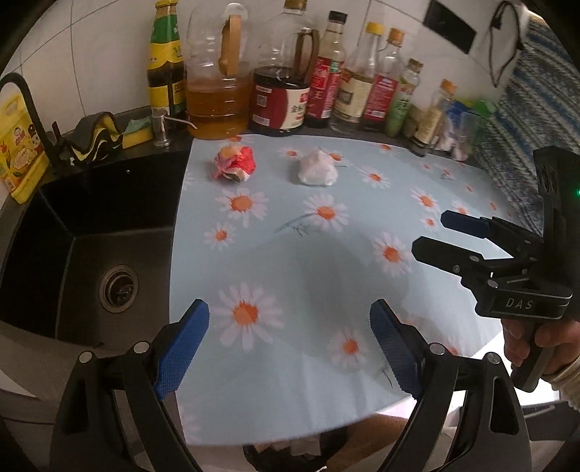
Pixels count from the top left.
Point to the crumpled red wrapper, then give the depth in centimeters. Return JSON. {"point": [234, 163], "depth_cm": 26}
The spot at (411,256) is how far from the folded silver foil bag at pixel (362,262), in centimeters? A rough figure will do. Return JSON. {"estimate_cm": null}
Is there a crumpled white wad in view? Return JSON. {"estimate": true}
